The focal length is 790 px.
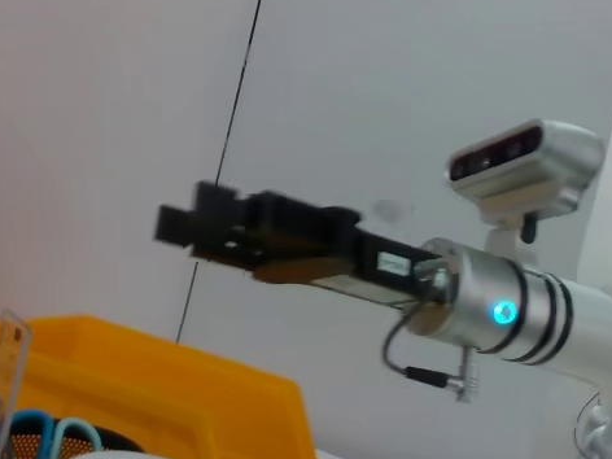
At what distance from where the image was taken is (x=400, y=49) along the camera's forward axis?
2.793 ft

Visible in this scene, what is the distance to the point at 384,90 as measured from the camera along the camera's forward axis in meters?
0.854

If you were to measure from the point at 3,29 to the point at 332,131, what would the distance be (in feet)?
1.297

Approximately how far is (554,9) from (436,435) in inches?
17.94

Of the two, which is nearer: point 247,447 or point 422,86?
point 247,447

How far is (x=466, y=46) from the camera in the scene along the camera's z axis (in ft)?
2.735

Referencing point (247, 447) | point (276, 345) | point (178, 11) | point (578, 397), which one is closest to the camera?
point (247, 447)

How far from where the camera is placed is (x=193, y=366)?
0.561 metres

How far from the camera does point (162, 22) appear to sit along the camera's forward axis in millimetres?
729

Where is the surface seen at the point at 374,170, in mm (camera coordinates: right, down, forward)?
(74, -64, 853)

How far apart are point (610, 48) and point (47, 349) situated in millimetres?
604

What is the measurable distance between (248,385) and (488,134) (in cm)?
41.6

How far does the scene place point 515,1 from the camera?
0.824 m

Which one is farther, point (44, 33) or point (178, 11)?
point (178, 11)

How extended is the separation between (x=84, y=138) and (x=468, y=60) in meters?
0.406

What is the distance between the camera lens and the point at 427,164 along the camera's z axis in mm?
838

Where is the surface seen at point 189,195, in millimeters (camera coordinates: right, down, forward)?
(-125, -37, 852)

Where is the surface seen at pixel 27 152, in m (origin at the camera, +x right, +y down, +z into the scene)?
(-0.207, -0.058, 0.599)

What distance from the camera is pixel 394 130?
33.42 inches

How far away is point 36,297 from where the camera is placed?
25.46 inches

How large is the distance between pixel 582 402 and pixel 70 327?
1829 mm

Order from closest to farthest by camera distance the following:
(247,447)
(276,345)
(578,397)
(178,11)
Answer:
(247,447)
(178,11)
(276,345)
(578,397)

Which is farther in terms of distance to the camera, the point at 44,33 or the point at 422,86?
the point at 422,86
